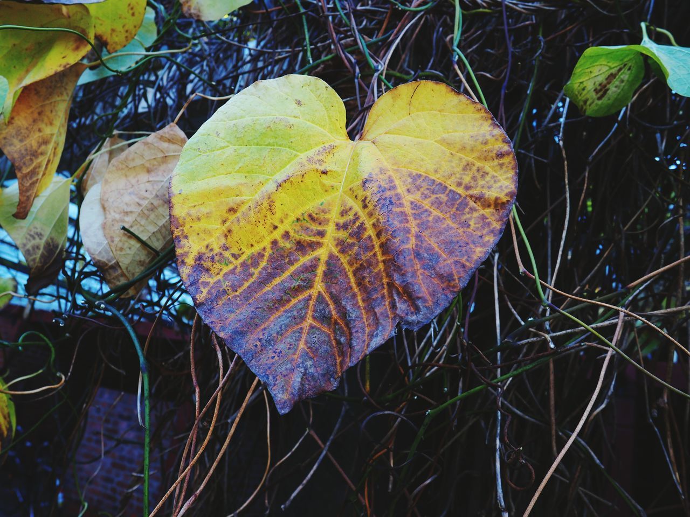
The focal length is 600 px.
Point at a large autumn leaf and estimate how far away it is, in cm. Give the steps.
Position in the image: (333, 221)
Opposite edges: (190, 290), (507, 138)
Apparent size = √((507 - 190)² + (290 - 138)²) = 352 px
Real size ≈ 10.6 cm
Distance = focal length · real size / apparent size = 600 · 10.6 / 352 = 18.1 cm
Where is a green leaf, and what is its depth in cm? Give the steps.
Position in the image: (124, 52)
Opposite edges: (78, 83), (155, 25)
Apparent size = √((155 - 78)² + (83 - 25)²) = 96 px
Real size ≈ 5.0 cm
Distance = focal length · real size / apparent size = 600 · 5.0 / 96 = 31.2 cm
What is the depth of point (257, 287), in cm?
17.6
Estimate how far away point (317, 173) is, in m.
0.190
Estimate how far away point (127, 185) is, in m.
0.248
